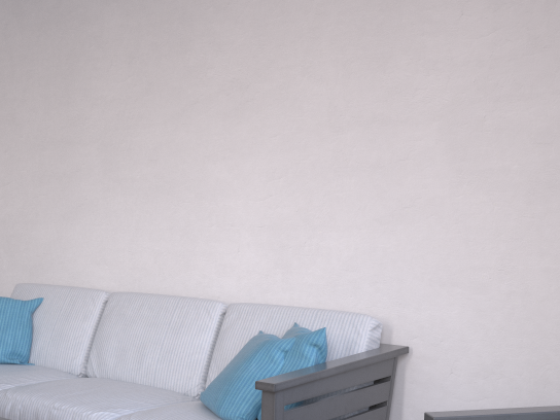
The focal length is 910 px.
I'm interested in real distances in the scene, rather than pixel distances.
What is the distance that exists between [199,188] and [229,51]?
60 centimetres

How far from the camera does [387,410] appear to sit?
10.5 ft

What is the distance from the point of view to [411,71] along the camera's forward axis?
3377mm

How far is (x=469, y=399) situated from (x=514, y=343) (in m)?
0.26

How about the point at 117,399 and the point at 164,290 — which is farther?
the point at 164,290

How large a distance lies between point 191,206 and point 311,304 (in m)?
0.74

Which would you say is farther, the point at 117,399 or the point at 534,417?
the point at 117,399

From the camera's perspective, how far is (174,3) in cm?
408

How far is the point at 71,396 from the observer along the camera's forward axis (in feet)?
10.9

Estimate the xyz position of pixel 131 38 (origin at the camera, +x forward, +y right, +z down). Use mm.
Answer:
(4232, -695, -801)

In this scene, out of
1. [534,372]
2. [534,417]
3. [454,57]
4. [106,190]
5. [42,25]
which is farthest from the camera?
[42,25]

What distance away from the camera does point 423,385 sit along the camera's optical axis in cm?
329

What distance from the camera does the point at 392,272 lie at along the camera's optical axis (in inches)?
133

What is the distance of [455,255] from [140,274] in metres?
1.53

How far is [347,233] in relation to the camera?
350 cm

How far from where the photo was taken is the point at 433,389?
3.26 m

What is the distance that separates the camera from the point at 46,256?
4.52 metres

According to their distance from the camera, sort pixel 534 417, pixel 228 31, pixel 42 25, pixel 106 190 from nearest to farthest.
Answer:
pixel 534 417 < pixel 228 31 < pixel 106 190 < pixel 42 25

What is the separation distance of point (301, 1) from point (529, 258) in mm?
1369

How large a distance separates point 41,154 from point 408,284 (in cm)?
215

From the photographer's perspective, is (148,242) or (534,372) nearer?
(534,372)

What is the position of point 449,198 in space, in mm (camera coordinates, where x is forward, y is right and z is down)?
(3265, 589, -41)

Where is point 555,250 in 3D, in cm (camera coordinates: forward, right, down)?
(304, 89, 13)
